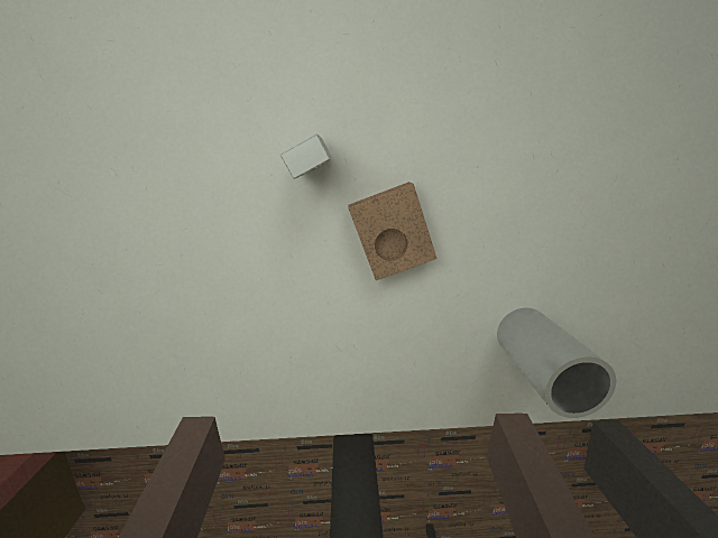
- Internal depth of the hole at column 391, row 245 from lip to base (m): 0.012
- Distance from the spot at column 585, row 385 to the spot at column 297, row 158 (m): 0.318
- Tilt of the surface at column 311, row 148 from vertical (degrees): 90
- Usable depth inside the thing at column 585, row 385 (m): 0.098
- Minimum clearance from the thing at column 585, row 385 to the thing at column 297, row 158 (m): 0.244
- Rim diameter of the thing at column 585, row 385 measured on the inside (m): 0.050
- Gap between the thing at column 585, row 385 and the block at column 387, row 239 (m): 0.111
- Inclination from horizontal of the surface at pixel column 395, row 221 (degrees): 0
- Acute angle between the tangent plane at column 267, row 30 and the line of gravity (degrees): 90
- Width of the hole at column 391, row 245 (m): 0.031
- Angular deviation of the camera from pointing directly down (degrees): 18
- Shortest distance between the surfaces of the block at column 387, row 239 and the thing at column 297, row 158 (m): 0.044
